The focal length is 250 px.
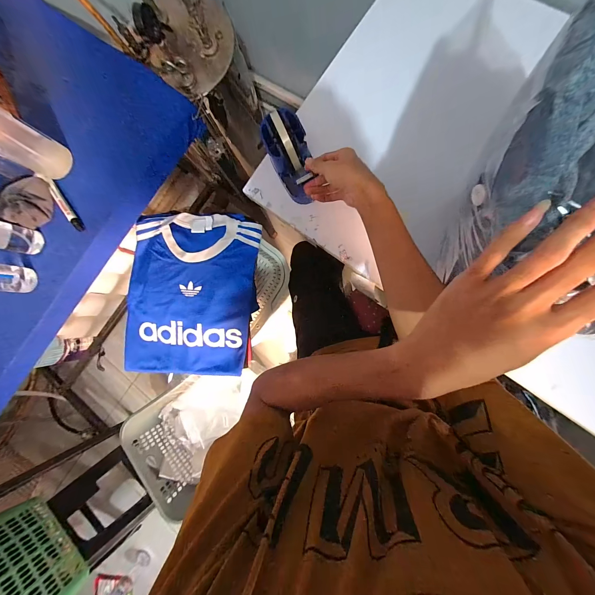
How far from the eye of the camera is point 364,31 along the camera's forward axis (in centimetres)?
53.0

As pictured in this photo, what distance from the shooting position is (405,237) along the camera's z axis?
0.34 meters

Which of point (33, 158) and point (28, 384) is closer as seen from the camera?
point (33, 158)

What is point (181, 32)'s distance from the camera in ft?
2.39

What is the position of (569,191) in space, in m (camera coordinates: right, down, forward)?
(0.194, -0.076, 0.180)

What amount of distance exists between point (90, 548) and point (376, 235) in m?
1.36

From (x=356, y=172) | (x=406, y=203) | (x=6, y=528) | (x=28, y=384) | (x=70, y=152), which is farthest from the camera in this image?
(x=28, y=384)

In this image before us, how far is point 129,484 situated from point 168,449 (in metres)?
0.64

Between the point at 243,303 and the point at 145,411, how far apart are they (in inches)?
32.12

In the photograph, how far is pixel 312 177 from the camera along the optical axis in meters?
0.44

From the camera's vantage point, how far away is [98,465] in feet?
3.62

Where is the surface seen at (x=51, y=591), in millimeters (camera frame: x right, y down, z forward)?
(-689, 824, 705)

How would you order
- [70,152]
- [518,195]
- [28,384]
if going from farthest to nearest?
[28,384], [70,152], [518,195]

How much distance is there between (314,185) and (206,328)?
14.55 inches

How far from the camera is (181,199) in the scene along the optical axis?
1.37m

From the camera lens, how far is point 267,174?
0.53 meters

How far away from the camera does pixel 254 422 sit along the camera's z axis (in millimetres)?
305

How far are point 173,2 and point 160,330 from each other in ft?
3.11

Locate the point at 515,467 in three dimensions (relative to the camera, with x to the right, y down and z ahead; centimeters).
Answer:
(18.1, 14.1, 21.0)

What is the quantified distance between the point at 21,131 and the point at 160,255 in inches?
11.81

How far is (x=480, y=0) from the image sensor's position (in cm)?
50.2

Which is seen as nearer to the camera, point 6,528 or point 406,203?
point 406,203

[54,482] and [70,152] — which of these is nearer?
[70,152]
